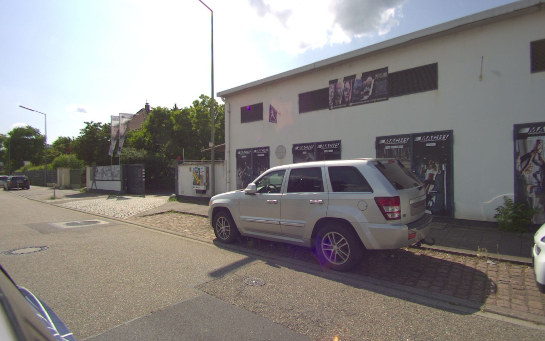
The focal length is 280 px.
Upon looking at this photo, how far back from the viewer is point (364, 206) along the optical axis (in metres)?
4.07

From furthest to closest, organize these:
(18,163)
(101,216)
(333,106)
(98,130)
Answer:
(18,163), (98,130), (101,216), (333,106)

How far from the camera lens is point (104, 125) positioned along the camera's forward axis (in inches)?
931

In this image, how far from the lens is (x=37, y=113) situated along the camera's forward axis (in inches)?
1283

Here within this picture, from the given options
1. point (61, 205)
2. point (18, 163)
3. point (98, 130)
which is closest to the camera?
point (61, 205)

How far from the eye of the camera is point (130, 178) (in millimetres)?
19324

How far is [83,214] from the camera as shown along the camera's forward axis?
11.9 metres

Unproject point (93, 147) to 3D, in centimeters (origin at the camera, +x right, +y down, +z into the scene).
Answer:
(-1343, -167, 2174)

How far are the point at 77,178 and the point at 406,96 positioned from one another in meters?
30.0

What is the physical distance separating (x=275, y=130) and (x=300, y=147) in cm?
131

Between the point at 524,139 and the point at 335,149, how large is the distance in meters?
4.33

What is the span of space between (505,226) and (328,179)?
14.8 ft

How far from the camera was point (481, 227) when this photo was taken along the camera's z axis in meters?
6.36

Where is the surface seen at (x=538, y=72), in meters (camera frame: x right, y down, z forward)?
(5.50, -1.92, 5.75)

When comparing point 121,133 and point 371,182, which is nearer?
point 371,182

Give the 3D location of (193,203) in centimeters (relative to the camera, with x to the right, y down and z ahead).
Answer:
(-347, 153, 1308)

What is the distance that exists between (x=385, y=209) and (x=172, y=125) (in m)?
21.8

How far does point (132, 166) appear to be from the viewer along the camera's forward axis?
19.1 m

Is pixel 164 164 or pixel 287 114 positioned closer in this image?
pixel 287 114

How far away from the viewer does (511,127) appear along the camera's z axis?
19.8ft

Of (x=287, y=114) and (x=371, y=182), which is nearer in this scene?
(x=371, y=182)

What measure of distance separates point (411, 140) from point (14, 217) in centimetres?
1411

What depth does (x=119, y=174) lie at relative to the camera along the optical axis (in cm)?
1983
